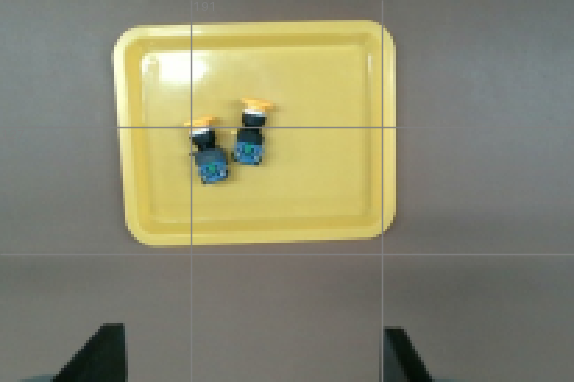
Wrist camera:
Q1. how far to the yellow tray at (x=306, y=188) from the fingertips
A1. 40.9 cm

